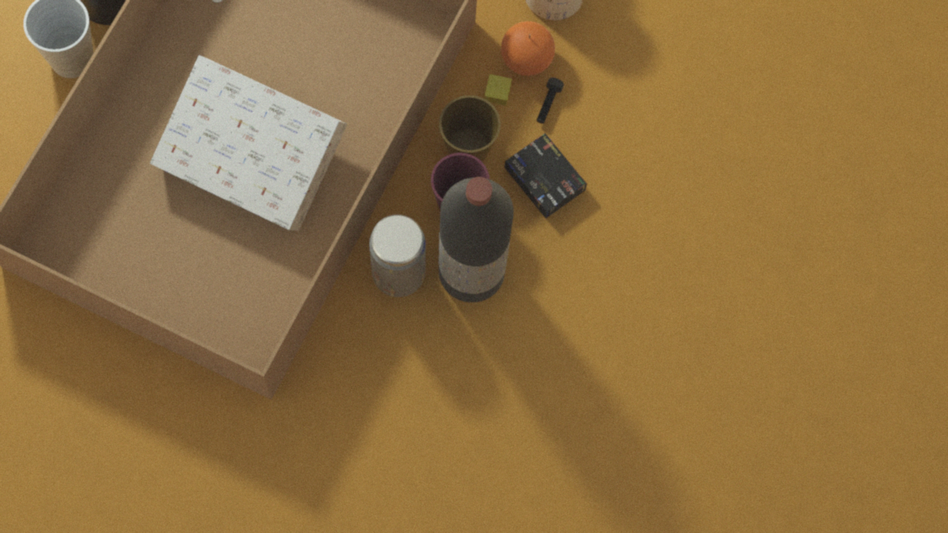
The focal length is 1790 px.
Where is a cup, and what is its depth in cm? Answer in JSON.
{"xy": [61, 33], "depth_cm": 243.0}
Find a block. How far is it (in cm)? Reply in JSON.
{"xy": [498, 89], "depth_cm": 242.9}
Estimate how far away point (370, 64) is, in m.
2.451
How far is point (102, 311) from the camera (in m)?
2.296
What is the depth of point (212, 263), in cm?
235.7
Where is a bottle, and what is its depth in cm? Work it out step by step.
Pixel: (474, 238)
Edges: (440, 237), (509, 241)
Span in pixels = sqrt((509 - 440)^2 + (241 - 237)^2) = 69 px
Physical span ≈ 8.3 cm
Depth = focal length * physical span / span in pixels = 1790 * 8.3 / 69 = 215.3 cm
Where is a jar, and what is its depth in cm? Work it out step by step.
Pixel: (398, 255)
Edges: (370, 255), (425, 255)
Span in pixels = 425 - 370 = 55 px
Physical span ≈ 6.9 cm
Depth = focal length * physical span / span in pixels = 1790 * 6.9 / 55 = 224.6 cm
